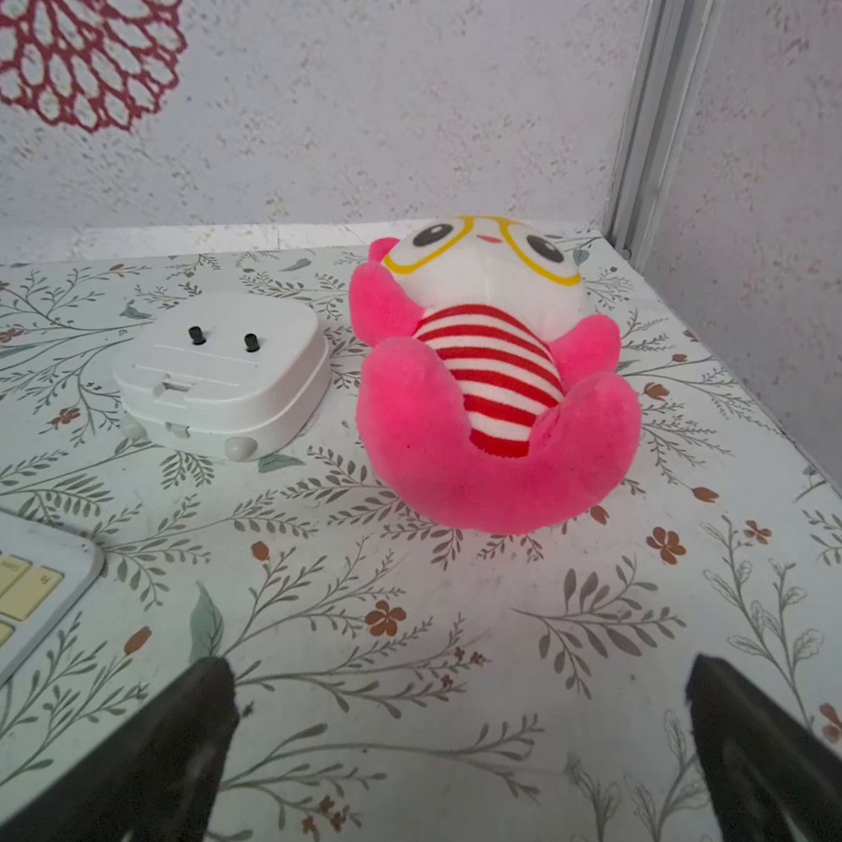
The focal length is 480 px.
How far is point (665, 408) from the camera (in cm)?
28.4
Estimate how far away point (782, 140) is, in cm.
32.9
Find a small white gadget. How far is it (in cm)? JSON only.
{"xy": [224, 377], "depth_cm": 23.0}
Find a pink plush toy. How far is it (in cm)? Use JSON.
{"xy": [499, 409], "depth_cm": 18.6}
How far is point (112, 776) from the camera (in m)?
0.065
